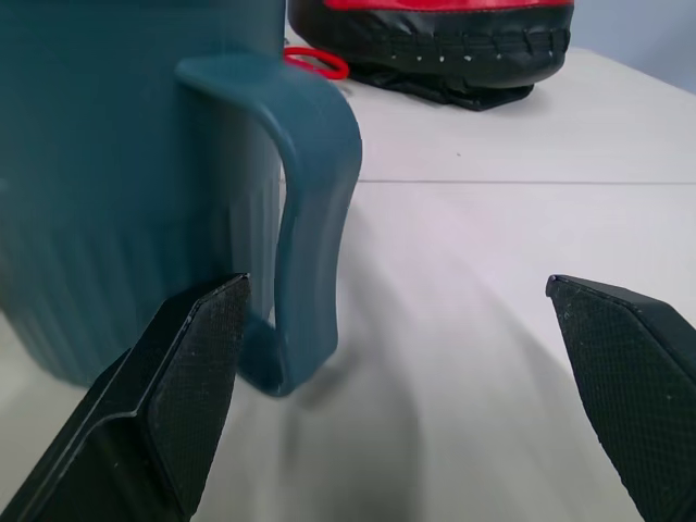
Comparing pixel x=533, y=488 with pixel x=455, y=389, the object at greater depth is pixel x=455, y=389.
Of pixel x=654, y=343 and pixel x=425, y=444, the camera is farther from pixel x=425, y=444.
In this image, the depth of pixel x=197, y=437 is roughly 7 cm.
The range from the camera to pixel x=579, y=371 is 9 cm.
Pixel x=312, y=506 appears at a camera distance of 10 cm.
Pixel x=455, y=389 lies at a distance from pixel x=425, y=444 of about 2 cm.
